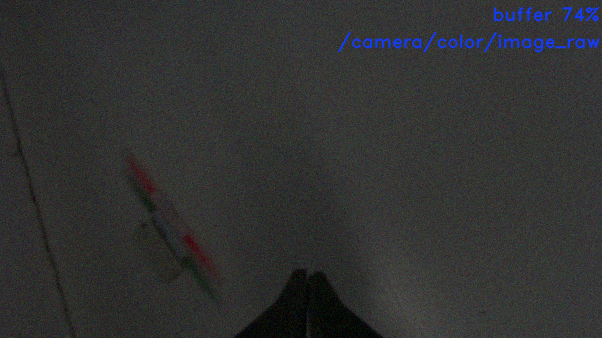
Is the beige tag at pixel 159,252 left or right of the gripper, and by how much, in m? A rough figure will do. Maybe 0.13 m left.
